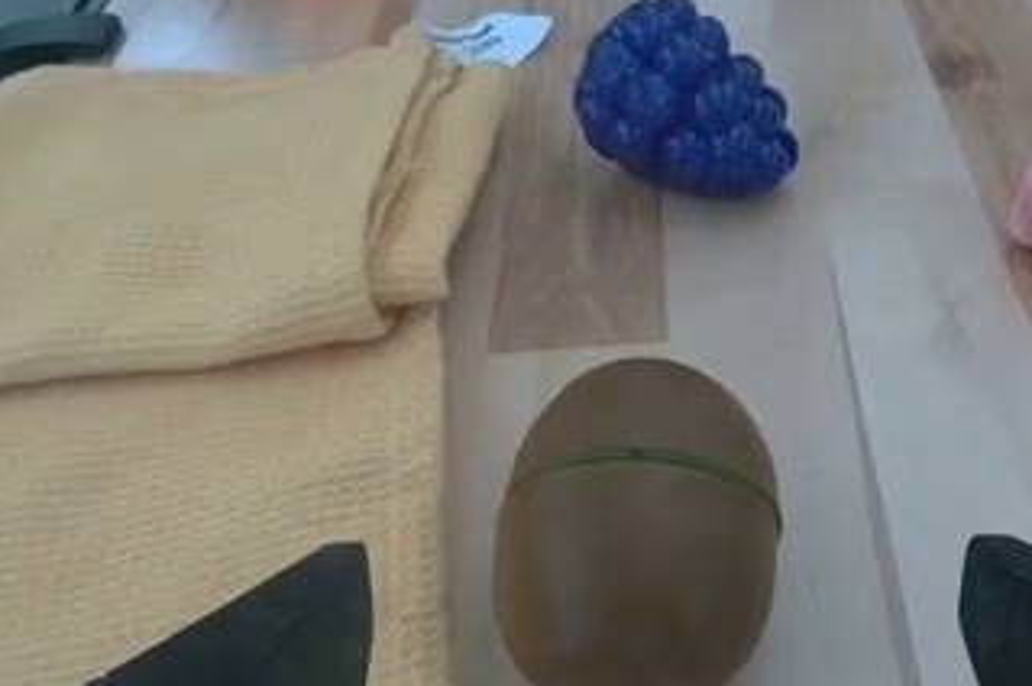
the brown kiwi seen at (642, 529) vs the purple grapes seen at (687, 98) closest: The brown kiwi
